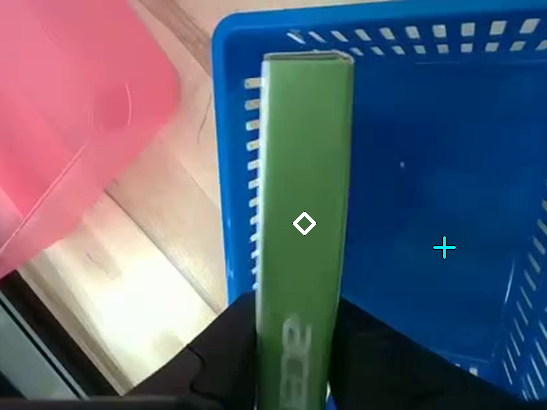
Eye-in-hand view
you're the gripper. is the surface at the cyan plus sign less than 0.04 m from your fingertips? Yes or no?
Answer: no
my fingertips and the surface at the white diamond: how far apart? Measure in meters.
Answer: 0.040 m
